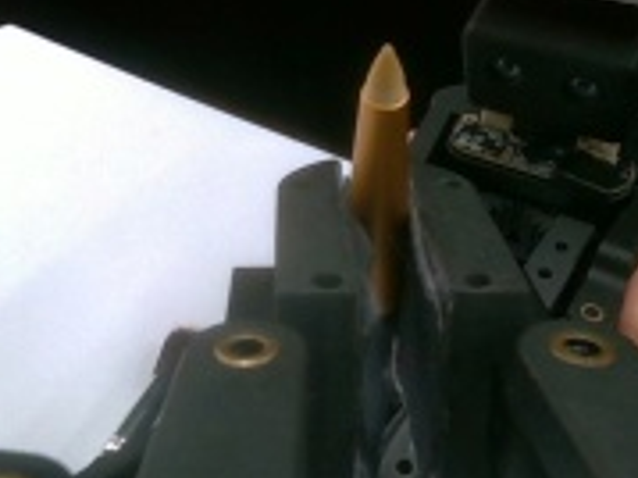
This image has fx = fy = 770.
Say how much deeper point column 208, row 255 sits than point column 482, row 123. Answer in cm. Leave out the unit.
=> 19.7
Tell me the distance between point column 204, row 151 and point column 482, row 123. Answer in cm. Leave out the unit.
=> 31.2
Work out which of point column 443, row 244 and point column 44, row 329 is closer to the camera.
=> point column 443, row 244
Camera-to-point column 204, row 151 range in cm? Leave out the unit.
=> 50.0
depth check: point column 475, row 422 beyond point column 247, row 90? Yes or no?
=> no
